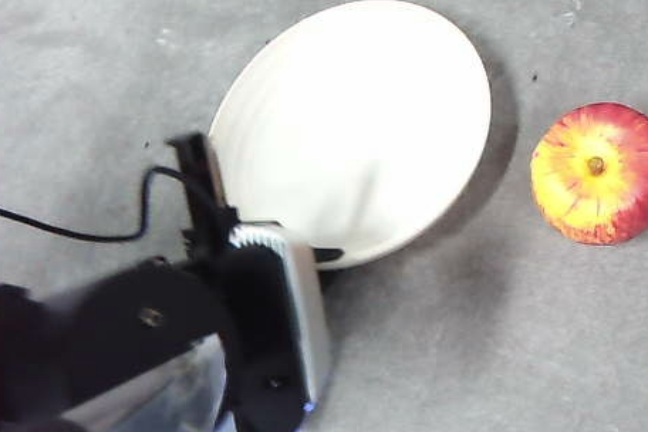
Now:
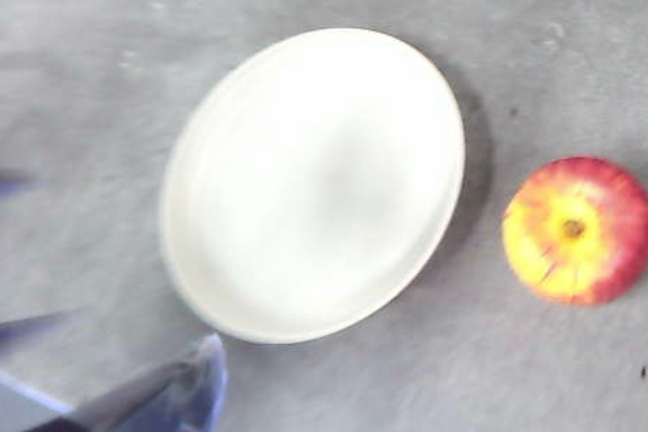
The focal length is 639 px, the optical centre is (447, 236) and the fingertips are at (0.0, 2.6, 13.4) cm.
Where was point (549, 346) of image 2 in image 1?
[570, 284]
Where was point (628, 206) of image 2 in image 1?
[647, 144]
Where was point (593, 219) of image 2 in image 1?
[615, 156]
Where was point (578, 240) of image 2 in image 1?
[601, 176]
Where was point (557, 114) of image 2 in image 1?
[577, 78]
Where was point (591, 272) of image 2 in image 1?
[613, 202]
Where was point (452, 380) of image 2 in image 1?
[478, 317]
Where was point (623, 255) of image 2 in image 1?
[642, 186]
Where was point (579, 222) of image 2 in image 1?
[602, 159]
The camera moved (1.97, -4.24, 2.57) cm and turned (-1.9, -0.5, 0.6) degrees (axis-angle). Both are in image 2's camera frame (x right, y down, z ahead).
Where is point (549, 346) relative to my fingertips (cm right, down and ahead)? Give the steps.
Same point in image 1: (570, 284)
Lens distortion: small
Corrected for the turn = (570, 284) rotated by (1.9, 0.5, -0.6) degrees = (576, 261)
Shift in y = 261 − 346 = -85 px
Pixels from centre = 261 − 236 = 25 px
Depth = (focal length × move down − pixels from centre × move ahead) ÷ shift = (639 × (-4.24) − 25 × 2.57) ÷ (-85) = (-2709.36 − 64.25) ÷ (-85) = -2773.61 ÷ (-85) = 32.6 cm
Right of the camera = (x − centre x) × depth ÷ focal length = (549 − 447) × 32.6 ÷ 639 = 5.2 cm
Down from the camera = (y − centre y) × depth ÷ focal length = (346 − 236) × 32.6 ÷ 639 = 5.6 cm
From the fingertips = (right, down, depth) − fingertips = (5.2, 5.6, 32.6) − (0.0, 2.6, 13.4) = (5.2, 3.0, 19.2) cm
Between the fingers? no
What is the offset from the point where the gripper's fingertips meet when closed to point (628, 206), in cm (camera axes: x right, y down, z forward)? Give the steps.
Same point in image 1: (647, 144)
Lens distortion: small
Corrected for the turn = (647, 144) rotated by (1.9, 0.5, -0.6) degrees = (653, 120)
Shift in y = 120 − 206 = -86 px
Pixels from centre = 120 − 236 = -116 px
Depth = (focal length × move down − pixels from centre × move ahead) ÷ shift = (639 × (-4.24) − (-116) × 2.57) ÷ (-86) = (-2709.36 − (-298.12)) ÷ (-86) = -2411.24 ÷ (-86) = 28.0 cm
Right of the camera = (x − centre x) × depth ÷ focal length = (628 − 447) × 28.0 ÷ 639 = 7.9 cm
Down from the camera = (y − centre y) × depth ÷ focal length = (206 − 236) × 28.0 ÷ 639 = -1.3 cm
From the fingertips = (right, down, depth) − fingertips = (7.9, -1.3, 28.0) − (0.0, 2.6, 13.4) = (7.9, -3.9, 14.6) cm
Between the fingers? no
